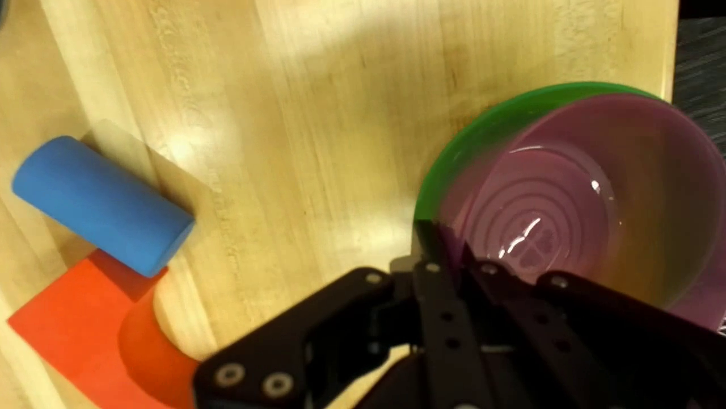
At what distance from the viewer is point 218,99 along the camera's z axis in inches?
8.41

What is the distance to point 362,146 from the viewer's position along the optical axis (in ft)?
0.708

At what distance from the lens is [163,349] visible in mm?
272

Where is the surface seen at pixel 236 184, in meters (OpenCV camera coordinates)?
(-0.071, -0.011, 0.231)

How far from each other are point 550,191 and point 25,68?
274 millimetres

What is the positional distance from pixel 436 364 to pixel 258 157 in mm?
171

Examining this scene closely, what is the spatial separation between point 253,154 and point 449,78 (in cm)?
10.9

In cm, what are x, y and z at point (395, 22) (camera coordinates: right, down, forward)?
(1.5, -8.5, 19.3)

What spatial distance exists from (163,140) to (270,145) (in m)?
0.060

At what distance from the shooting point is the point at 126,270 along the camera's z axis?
0.227 m

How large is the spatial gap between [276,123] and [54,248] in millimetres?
172

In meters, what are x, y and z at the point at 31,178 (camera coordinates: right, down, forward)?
(-0.161, -0.013, 0.202)

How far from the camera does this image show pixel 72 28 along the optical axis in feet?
0.680

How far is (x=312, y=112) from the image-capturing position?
21.2 cm

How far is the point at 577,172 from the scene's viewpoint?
0.191m

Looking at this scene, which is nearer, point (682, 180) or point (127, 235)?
point (682, 180)

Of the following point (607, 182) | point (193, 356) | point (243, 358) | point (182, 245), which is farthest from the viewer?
point (193, 356)

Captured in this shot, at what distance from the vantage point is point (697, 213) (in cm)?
16.3

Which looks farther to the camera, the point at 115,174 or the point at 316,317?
the point at 115,174

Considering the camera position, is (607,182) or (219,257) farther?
(219,257)

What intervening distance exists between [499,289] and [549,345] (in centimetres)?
3.0

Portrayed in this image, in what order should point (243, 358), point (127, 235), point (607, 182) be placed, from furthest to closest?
point (127, 235) → point (607, 182) → point (243, 358)

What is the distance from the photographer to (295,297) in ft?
0.838
